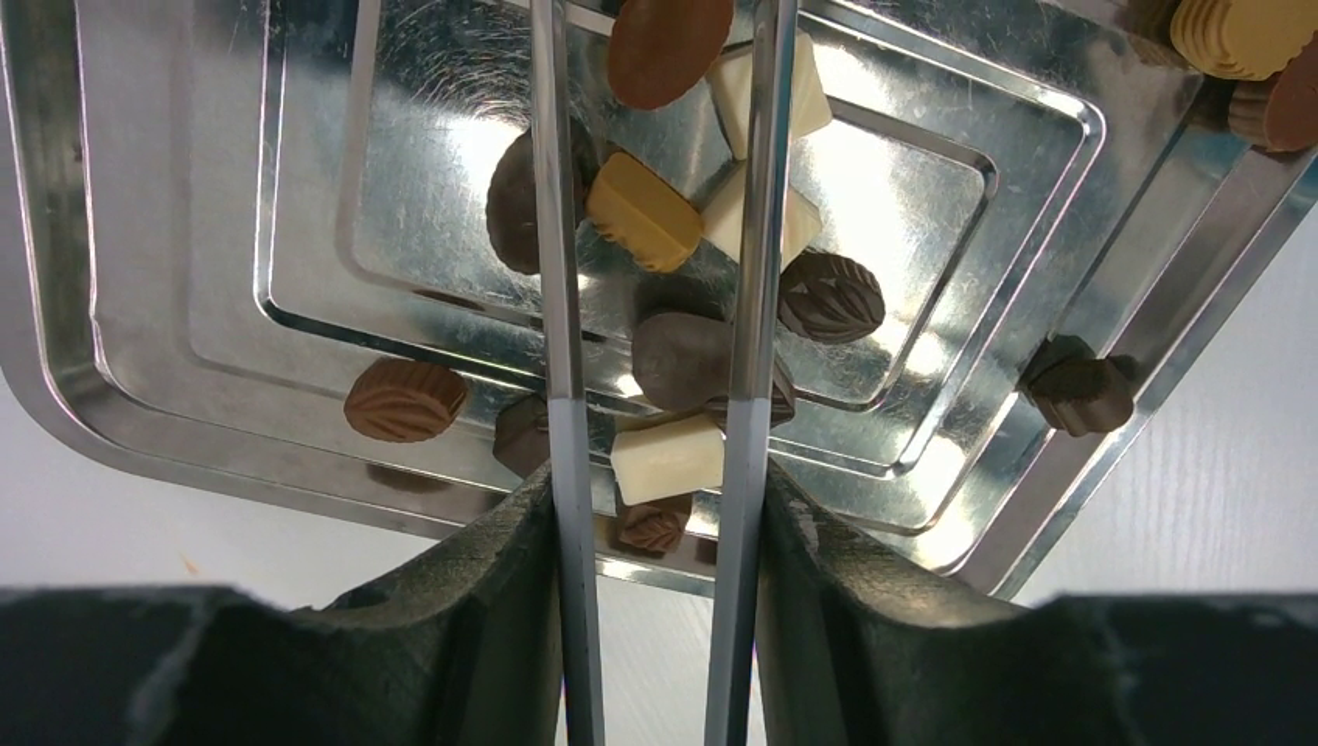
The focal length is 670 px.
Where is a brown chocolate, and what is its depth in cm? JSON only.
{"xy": [670, 31], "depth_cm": 15.4}
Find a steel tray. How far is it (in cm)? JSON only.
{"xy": [258, 143], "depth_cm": 17.9}
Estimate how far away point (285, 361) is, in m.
0.210
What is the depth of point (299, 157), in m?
0.181
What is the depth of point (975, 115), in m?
0.185
